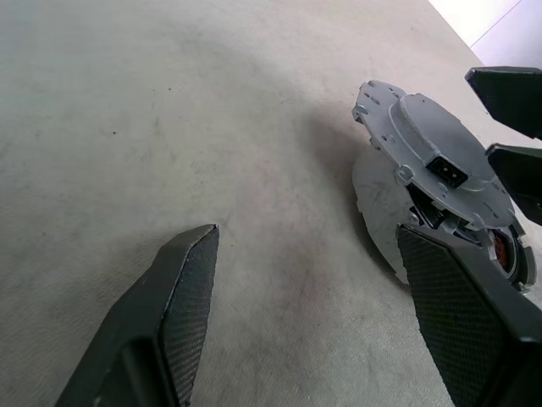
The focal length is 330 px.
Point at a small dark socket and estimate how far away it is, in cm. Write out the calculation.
Position in the image: (446, 169)
Endpoints: (432, 161), (462, 182)
Size in the image = sqrt((462 - 432)^2 + (182 - 161)^2) = 37 px
True size: about 1.5 cm
Distance from the camera = focal length * true size / size in the image = 330 * 1.5 / 37 = 13.4 cm
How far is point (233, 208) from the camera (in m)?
0.114
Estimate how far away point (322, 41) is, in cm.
23.1
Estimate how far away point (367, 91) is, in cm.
15.7
